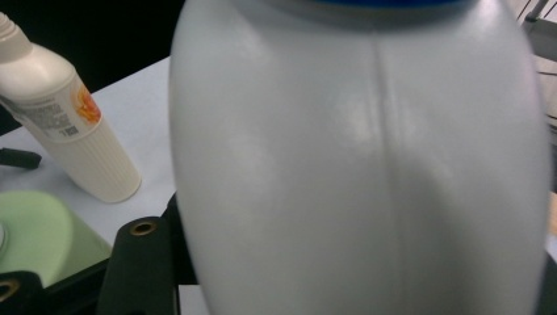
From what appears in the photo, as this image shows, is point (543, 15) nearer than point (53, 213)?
No

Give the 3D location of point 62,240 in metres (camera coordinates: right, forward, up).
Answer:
(-0.101, 0.133, -0.039)

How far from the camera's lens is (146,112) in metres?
0.460

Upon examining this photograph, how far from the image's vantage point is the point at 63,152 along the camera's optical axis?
0.277 meters

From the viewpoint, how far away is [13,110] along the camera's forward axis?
242 millimetres

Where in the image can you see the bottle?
(360, 163)

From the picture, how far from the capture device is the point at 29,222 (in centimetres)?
13.8

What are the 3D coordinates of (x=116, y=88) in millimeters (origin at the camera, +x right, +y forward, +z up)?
(-285, 501, 121)

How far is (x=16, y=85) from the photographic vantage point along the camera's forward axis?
0.227 m

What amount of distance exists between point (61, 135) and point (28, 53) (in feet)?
0.235

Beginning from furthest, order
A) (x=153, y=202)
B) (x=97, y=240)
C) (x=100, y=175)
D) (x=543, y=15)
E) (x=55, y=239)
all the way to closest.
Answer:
1. (x=543, y=15)
2. (x=153, y=202)
3. (x=100, y=175)
4. (x=97, y=240)
5. (x=55, y=239)

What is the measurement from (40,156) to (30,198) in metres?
0.313

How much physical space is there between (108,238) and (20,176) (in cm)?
17.4

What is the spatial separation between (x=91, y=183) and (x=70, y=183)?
0.080 m

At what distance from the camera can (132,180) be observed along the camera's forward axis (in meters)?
0.353

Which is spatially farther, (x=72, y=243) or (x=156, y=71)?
(x=156, y=71)

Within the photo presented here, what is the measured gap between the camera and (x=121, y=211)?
1.131 ft

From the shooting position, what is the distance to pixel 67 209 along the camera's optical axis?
0.145 metres
